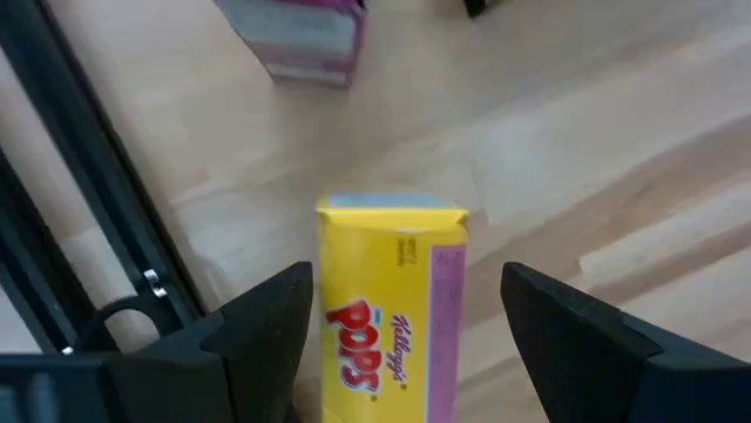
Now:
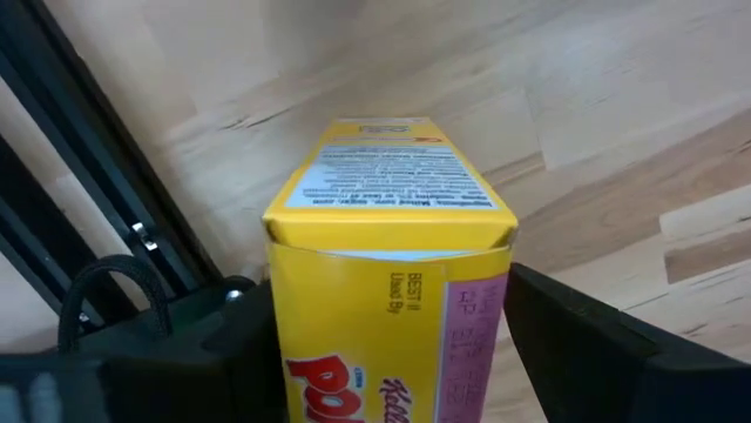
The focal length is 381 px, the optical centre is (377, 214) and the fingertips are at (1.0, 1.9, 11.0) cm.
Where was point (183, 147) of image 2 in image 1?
[194, 206]
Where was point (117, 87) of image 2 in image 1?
[145, 158]
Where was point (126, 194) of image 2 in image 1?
[143, 244]
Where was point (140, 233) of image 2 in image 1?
[150, 279]
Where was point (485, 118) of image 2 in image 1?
[437, 183]
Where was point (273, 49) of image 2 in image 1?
[273, 132]
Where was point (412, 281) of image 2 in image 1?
[410, 244]
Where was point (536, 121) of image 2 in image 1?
[478, 185]
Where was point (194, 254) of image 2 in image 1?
[195, 303]
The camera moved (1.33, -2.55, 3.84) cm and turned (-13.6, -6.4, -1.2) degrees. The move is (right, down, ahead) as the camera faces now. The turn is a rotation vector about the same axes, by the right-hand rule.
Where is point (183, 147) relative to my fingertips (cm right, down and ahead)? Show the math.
Match in image 1: (194, 206)
Lens distortion: small
Corrected for the turn = (194, 206) rotated by (13.6, 6.4, 1.2) degrees = (240, 112)
Shift in x = 240 - 183 = 57 px
Pixels from centre = 240 - 377 = -137 px
Depth = (focal length * move right - pixels from centre * move ahead) / shift = (381 * 1.33 - (-137) * 3.84) / 57 = (506.73 - (-526.08)) / 57 = 1032.81 / 57 = 18.1 cm
Right of the camera = (x - centre x) * depth / focal length = (183 - 377) * 18.1 / 381 = -9.2 cm
Down from the camera = (y - centre y) * depth / focal length = (147 - 214) * 18.1 / 381 = -3.2 cm
Offset = (right, down, depth) - fingertips = (-9.2, -3.2, 18.1) - (1.0, 1.9, 11.0) = (-10.2, -5.1, 7.1) cm
Between the fingers? no
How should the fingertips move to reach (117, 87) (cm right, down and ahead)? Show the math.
Match in image 1: (145, 158)
Lens distortion: small
Corrected for the turn = (145, 158) rotated by (13.6, 6.4, 1.2) degrees = (189, 62)
Shift in x = 189 - 117 = 72 px
Pixels from centre = 189 - 377 = -188 px
Depth = (focal length * move right - pixels from centre * move ahead) / shift = (381 * 1.33 - (-188) * 3.84) / 72 = (506.73 - (-721.92)) / 72 = 1228.65 / 72 = 17.1 cm
Right of the camera ≈ -11.8 cm
Down from the camera ≈ -5.8 cm
Offset = (right, down, depth) - fingertips = (-11.8, -5.8, 17.1) - (1.0, 1.9, 11.0) = (-12.8, -7.7, 6.1) cm
Between the fingers? no
